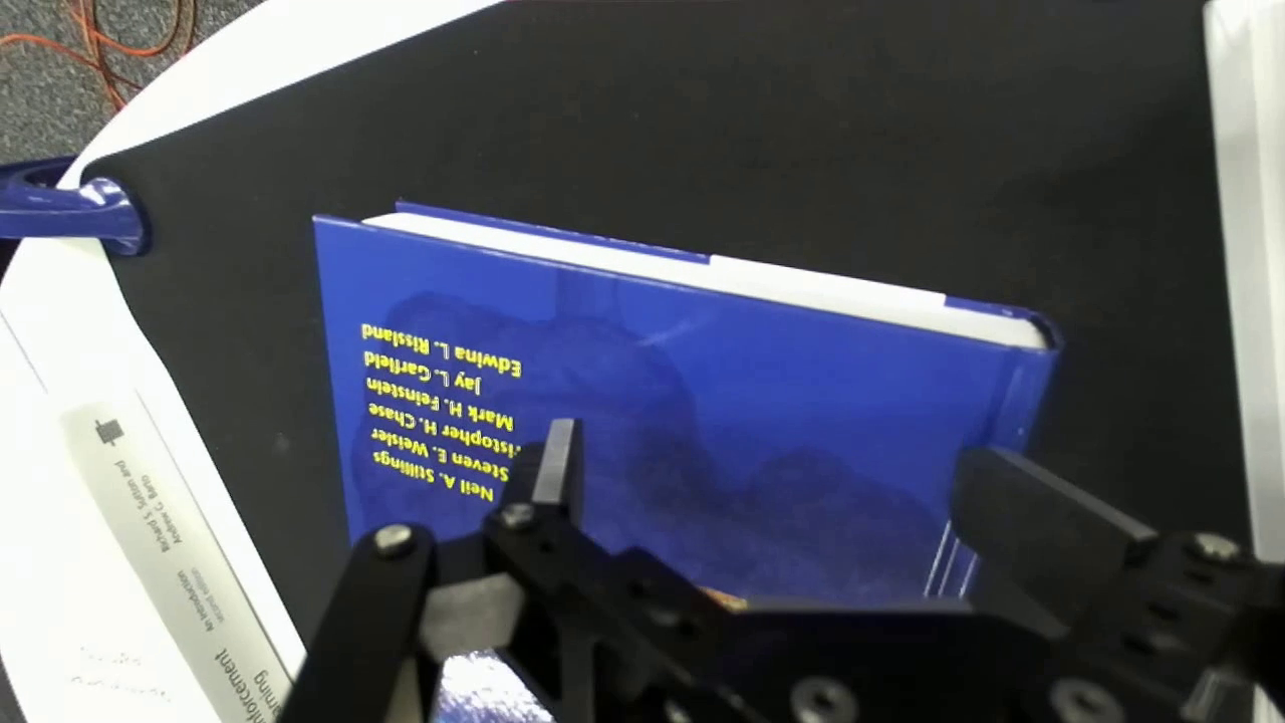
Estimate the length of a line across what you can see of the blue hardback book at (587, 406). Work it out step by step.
Real size ≈ 17.2 cm
Opposite edges: (330, 363), (952, 468)
Apparent size = √((952 − 330)² + (468 − 363)²) = 631 px
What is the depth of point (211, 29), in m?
1.173
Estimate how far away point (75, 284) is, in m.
0.306
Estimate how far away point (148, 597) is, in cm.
31.7
